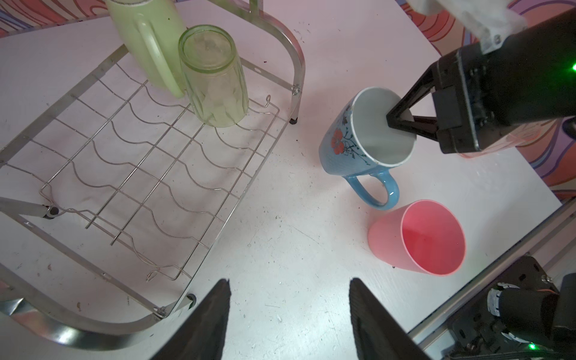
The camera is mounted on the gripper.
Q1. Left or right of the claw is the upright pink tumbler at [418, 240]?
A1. right

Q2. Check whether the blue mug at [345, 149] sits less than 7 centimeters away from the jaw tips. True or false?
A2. false

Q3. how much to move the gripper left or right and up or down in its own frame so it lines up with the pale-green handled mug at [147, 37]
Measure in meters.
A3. left by 0.158 meters, up by 0.118 meters

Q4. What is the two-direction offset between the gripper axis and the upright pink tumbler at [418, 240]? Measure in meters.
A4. right by 0.193 meters, down by 0.124 meters

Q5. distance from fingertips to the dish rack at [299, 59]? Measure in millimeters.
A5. 249 millimeters

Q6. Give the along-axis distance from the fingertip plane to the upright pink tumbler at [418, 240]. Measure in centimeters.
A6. 16.4 centimeters

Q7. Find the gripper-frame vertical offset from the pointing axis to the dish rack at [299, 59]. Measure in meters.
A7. up by 0.098 meters

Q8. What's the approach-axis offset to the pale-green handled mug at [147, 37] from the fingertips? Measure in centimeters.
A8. 21.0 centimeters

